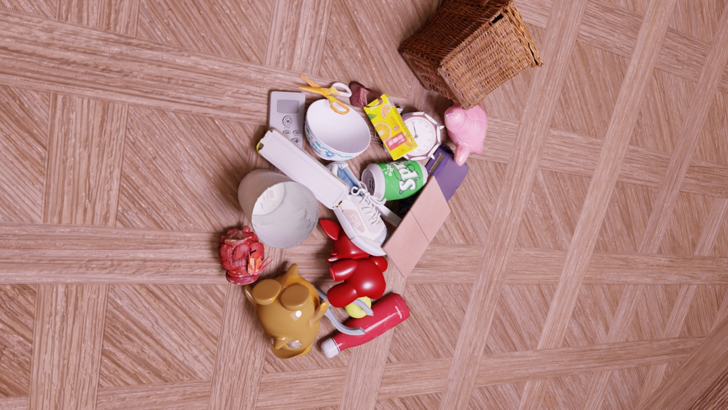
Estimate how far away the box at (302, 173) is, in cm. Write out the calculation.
Edges: (262, 137), (342, 199)
True size across the line of sight ≈ 20.6 cm
Apparent size = √((342 - 262)² + (199 - 137)²) = 101 px
Focal length ≈ 520 px
Depth = focal length · true size / apparent size = 520 · 20.6 / 101 = 106.1 cm
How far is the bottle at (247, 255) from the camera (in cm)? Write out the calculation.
Edges: (245, 225), (244, 285)
True size across the line of sight ≈ 12.3 cm
Apparent size = √((245 - 244)² + (285 - 225)²) = 60 px
Depth = focal length · true size / apparent size = 520 · 12.3 / 60 = 106.6 cm
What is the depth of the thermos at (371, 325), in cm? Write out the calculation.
Edges: (323, 353), (405, 301)
True size across the line of sight ≈ 24.3 cm
Apparent size = √((405 - 323)² + (353 - 301)²) = 97 px
Depth = focal length · true size / apparent size = 520 · 24.3 / 97 = 130.3 cm
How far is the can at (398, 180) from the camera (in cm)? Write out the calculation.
Edges: (361, 181), (428, 174)
True size across the line of sight ≈ 15.5 cm
Apparent size = √((428 - 361)² + (181 - 174)²) = 67 px
Depth = focal length · true size / apparent size = 520 · 15.5 / 67 = 120.3 cm
